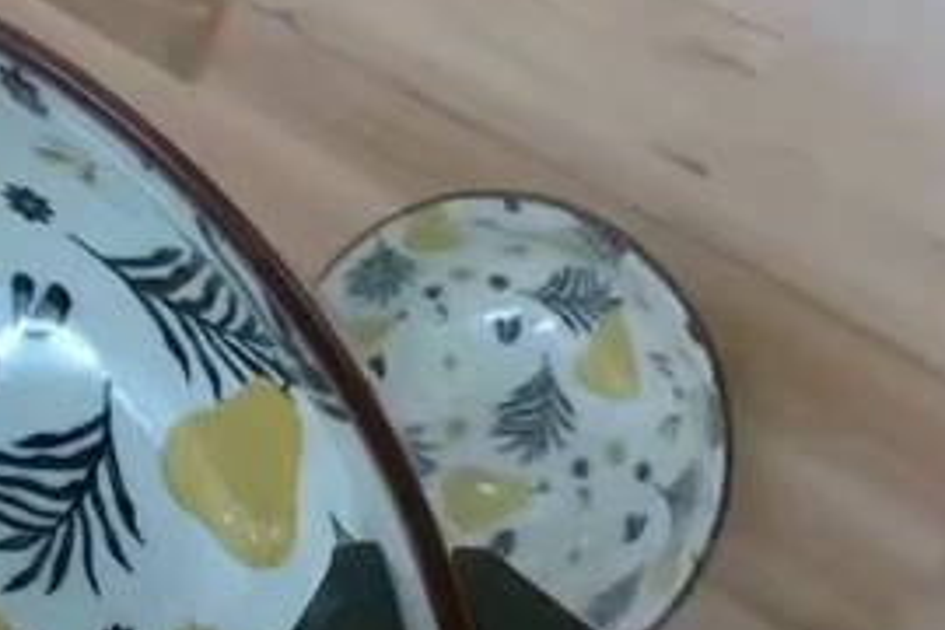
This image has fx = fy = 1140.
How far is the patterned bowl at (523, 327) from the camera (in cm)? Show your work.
Real size ~ 11.3 cm
Edge pixels: (451, 197), (671, 612)
Size in pixels = sqrt((671 - 451)**2 + (612 - 197)**2) = 470 px
Distance = focal length * real size / size in pixels = 1140 * 11.3 / 470 = 27.4 cm
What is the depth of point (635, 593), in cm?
27.8
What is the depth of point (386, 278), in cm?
29.7
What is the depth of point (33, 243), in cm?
12.5
